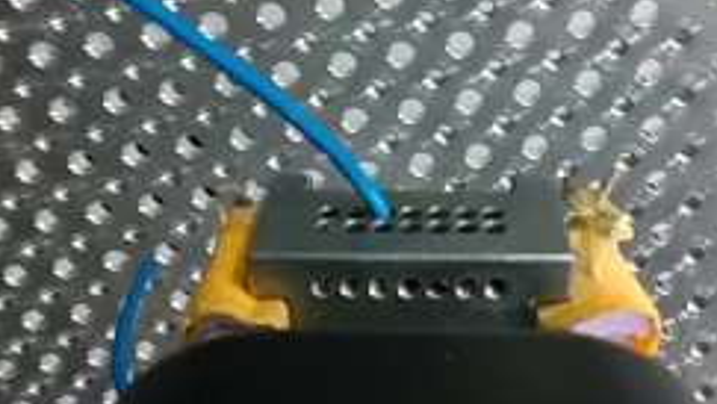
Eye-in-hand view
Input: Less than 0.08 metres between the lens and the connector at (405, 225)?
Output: no
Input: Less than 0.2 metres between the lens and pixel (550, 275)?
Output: yes
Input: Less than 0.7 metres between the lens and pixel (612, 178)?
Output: yes
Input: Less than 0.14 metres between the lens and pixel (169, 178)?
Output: no
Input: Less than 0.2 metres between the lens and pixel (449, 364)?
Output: yes
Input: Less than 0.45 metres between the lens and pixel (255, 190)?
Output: yes
